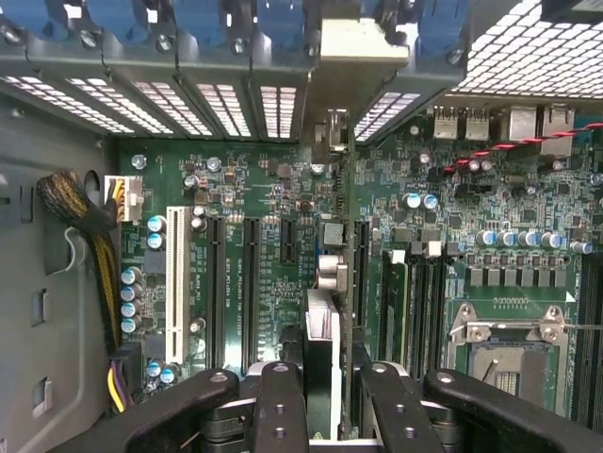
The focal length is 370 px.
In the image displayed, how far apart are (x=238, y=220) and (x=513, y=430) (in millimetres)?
164

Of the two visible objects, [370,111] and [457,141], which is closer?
[370,111]

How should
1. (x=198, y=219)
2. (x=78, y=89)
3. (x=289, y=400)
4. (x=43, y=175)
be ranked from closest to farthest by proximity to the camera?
(x=289, y=400)
(x=78, y=89)
(x=43, y=175)
(x=198, y=219)

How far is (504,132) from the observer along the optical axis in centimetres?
19.6

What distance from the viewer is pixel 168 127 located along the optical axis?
18.3cm

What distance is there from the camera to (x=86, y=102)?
13.9cm

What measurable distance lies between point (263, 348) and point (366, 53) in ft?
0.558

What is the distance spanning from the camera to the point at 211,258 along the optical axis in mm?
212

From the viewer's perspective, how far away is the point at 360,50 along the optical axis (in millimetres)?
100

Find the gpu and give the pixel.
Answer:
(333, 282)

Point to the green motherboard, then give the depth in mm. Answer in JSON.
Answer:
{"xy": [273, 189], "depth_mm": 214}

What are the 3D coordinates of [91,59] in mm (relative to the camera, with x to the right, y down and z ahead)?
(-58, -47, 101)

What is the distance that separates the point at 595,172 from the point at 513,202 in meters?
0.055

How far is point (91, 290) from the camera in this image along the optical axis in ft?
0.639

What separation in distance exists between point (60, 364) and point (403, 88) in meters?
0.185

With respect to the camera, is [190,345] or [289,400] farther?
[190,345]

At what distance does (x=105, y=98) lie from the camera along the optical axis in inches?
5.29

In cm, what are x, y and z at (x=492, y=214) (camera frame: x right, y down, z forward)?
(11.5, -1.0, 22.1)

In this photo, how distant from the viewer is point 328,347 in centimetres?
11.9
